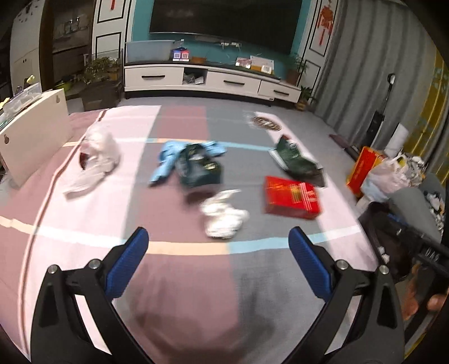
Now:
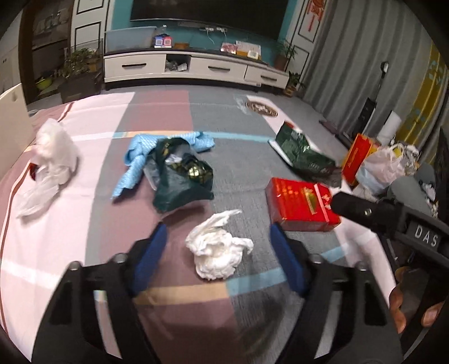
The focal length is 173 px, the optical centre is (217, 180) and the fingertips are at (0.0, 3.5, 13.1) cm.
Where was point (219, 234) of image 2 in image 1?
[223, 205]
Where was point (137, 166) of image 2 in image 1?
[170, 162]
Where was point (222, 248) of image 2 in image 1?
[225, 215]
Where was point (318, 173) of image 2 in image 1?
[304, 174]
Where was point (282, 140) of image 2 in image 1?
[280, 150]
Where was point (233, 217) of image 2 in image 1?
[235, 194]
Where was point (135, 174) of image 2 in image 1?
[168, 167]
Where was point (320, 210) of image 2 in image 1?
[302, 201]
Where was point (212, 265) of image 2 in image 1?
[217, 226]
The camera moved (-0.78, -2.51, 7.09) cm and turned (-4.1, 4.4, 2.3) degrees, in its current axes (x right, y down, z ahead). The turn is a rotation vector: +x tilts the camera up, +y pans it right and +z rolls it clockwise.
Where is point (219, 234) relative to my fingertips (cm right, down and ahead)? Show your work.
Match in image 1: (223, 205)
Lens distortion: small
With the camera's turn undone = (223, 205) rotated by (4.1, -4.4, -2.3) degrees = (210, 192)
Shift in y = 192 - 234 = -42 px
Pixels from centre = 192 - 180 = 12 px
Depth = (focal length × move down - pixels from centre × move ahead) / shift = (173 × (-2.51) - 12 × 7.09) / (-42) = (-434.23 - 85.08) / (-42) = -519.31 / (-42) = 12.4 cm
Right of the camera = (x - centre x) × depth / focal length = (219 - 217) × 12.4 / 173 = 0.1 cm
Down from the camera = (y - centre y) × depth / focal length = (234 - 180) × 12.4 / 173 = 3.9 cm
From the fingertips = (right, down, depth) - fingertips = (0.1, 3.9, 12.4) - (0.0, 3.5, 13.1) = (0.1, 0.4, -0.7) cm
Between the fingers? yes
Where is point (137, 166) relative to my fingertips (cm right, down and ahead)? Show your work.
Match in image 1: (170, 162)
Lens distortion: too large to triangulate
Depth by eye ≈ 15.9 cm
Right of the camera ≈ -8.0 cm
Down from the camera ≈ -1.3 cm
From the fingertips = (right, down, depth) - fingertips = (-8.0, -1.3, 15.9) - (0.0, 3.5, 13.1) = (-8.0, -4.8, 2.8) cm
Between the fingers? no
